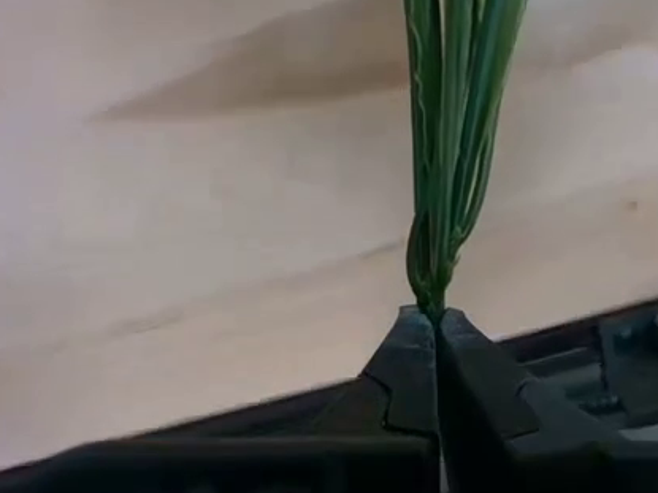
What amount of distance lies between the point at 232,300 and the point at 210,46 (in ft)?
0.295

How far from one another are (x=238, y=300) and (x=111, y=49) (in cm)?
9.4

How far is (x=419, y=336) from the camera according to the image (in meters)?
0.090

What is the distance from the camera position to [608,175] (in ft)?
0.557

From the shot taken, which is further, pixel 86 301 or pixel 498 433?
pixel 86 301

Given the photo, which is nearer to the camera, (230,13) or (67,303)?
(230,13)

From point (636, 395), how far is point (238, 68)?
171mm

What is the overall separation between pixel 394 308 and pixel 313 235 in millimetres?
42

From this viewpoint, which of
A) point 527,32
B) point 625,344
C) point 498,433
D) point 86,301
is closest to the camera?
point 498,433

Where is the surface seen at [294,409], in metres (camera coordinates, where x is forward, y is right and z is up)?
(0.217, -0.014, -0.068)

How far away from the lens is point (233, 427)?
224 mm

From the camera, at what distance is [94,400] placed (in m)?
0.222

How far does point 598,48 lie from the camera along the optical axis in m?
0.156

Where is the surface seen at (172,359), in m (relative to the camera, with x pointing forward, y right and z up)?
(0.212, -0.061, -0.045)

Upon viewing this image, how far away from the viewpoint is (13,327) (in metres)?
0.212

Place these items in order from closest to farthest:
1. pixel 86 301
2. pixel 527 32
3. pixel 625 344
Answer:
pixel 527 32
pixel 625 344
pixel 86 301

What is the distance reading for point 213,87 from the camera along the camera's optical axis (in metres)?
0.173

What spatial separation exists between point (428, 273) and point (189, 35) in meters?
0.116

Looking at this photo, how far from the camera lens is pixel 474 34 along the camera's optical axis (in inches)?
3.80

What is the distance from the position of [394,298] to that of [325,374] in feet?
0.143

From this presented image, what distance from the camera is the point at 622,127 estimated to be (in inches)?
6.44

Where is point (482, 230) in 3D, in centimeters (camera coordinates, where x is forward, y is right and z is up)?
(18.1, 5.6, 0.6)

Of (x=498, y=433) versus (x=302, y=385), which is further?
(x=302, y=385)
